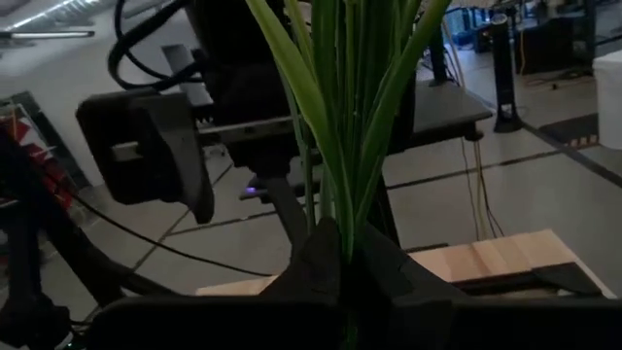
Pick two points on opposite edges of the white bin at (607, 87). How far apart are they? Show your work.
Actual size ≈ 64.3 cm
Edge pixels: (607, 54), (607, 147)
Size in the image = 147 - 54 = 93 px
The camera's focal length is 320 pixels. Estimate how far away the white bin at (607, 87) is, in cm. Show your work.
Distance = focal length × actual size / size in the image = 320 × 64.3 / 93 = 221.2 cm
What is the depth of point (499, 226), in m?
1.838
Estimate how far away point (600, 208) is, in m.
1.715
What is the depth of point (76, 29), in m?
4.542
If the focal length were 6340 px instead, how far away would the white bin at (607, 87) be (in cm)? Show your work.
Distance = focal length × actual size / size in the image = 6340 × 64.3 / 93 = 4383.5 cm
